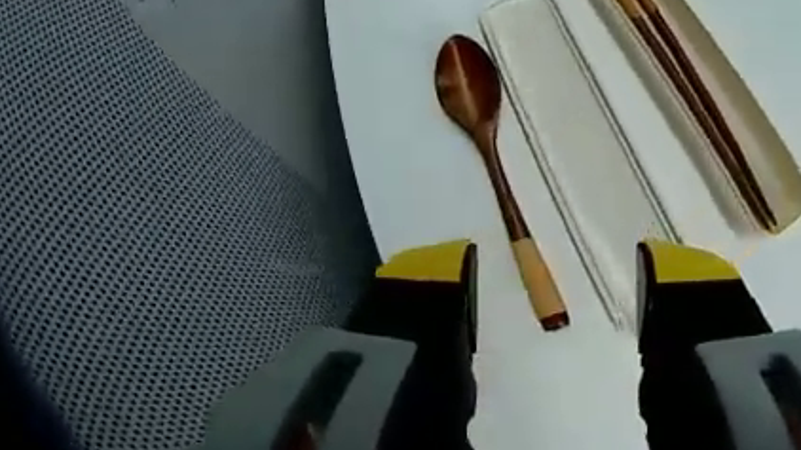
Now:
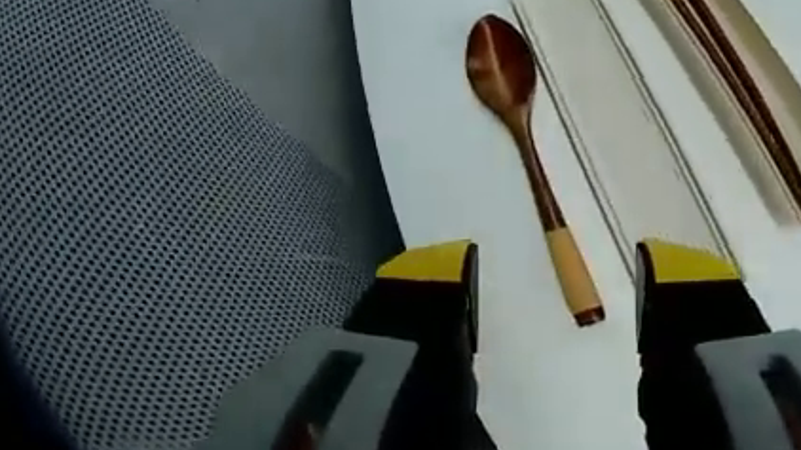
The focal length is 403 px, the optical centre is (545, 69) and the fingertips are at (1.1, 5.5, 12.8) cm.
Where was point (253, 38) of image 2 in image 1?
[229, 50]
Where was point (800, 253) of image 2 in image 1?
[760, 260]
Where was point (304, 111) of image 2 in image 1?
[278, 123]
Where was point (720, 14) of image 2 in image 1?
[679, 31]
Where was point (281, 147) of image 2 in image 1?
[257, 156]
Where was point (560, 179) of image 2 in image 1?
[524, 192]
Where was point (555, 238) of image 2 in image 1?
[520, 247]
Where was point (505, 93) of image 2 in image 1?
[472, 110]
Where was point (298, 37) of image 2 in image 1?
[274, 51]
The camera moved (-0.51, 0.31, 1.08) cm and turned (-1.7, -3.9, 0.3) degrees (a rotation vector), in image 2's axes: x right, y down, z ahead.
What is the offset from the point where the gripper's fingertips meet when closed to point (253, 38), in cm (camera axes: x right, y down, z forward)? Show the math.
Same point in image 1: (229, 50)
Lens distortion: too large to triangulate
Estimated depth ~ 19.2 cm
Right of the camera ~ -17.3 cm
Down from the camera ~ -1.8 cm
Offset = (right, down, depth) - fingertips = (-17.3, -1.8, 19.2) - (1.1, 5.5, 12.8) = (-18.4, -7.3, 6.4) cm
Is that point where the fingertips would close? no
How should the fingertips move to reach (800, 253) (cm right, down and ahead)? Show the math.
Same point in image 1: (760, 260)
Lens distortion: too large to triangulate
Estimated depth ~ 18.9 cm
Right of the camera ~ 15.4 cm
Down from the camera ~ 11.1 cm
Offset = (right, down, depth) - fingertips = (15.4, 11.1, 18.9) - (1.1, 5.5, 12.8) = (14.3, 5.6, 6.1) cm
Is that point where the fingertips would close? no
